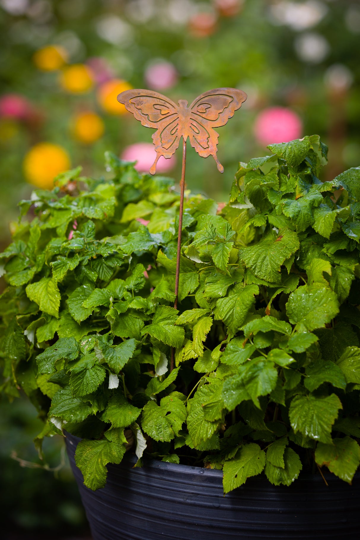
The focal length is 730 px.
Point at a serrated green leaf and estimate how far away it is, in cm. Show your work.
Position in the image: (199, 419)
Edge pixels: (200, 449), (202, 386)
Apparent span = √((202 - 200)² + (449 - 386)²) = 63 px
Real span ≈ 6.4 cm
Distance = focal length · real span / apparent span = 730 · 6.4 / 63 = 74.2 cm
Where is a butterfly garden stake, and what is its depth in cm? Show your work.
Position in the image: (182, 127)
Edge pixels: (171, 369), (184, 101)
Apparent span = √((184 - 171)² + (369 - 101)²) = 268 px
Real span ≈ 29.1 cm
Distance = focal length · real span / apparent span = 730 · 29.1 / 268 = 79.3 cm
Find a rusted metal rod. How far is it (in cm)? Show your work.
Position in the image: (179, 239)
Edge pixels: (171, 370), (184, 138)
Apparent span = √((184 - 171)² + (370 - 138)²) = 232 px
Real span ≈ 25.3 cm
Distance = focal length · real span / apparent span = 730 · 25.3 / 232 = 79.6 cm
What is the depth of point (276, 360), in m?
0.692
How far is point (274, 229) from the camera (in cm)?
79.8
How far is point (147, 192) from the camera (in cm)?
102.6
